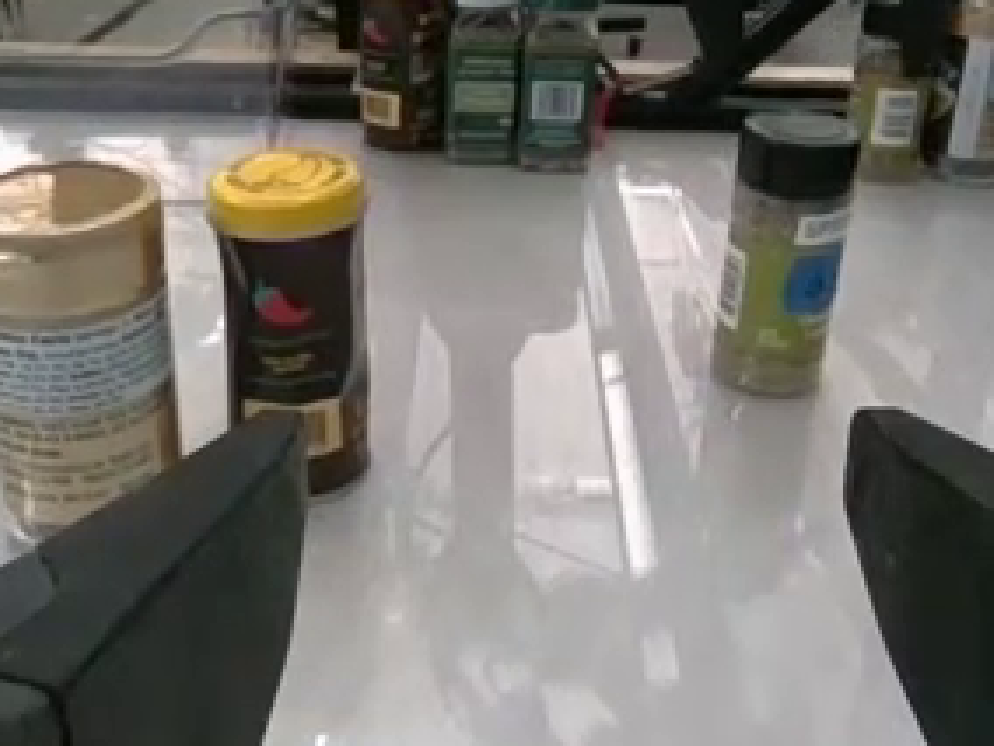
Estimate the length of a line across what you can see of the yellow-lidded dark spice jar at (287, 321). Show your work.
Real span ≈ 4.3 cm
Endpoints: (227, 323), (364, 320)
Span in the image = √((364 − 227)² + (323 − 320)²) = 137 px
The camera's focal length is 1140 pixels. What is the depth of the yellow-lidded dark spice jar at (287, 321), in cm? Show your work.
Depth = focal length × real span / span in the image = 1140 × 4.3 / 137 = 35.8 cm
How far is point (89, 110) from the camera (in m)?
0.75
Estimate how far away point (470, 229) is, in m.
0.59
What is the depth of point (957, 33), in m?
0.66
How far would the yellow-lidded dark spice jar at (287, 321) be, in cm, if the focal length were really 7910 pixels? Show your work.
Depth = focal length × real span / span in the image = 7910 × 4.3 / 137 = 248.3 cm
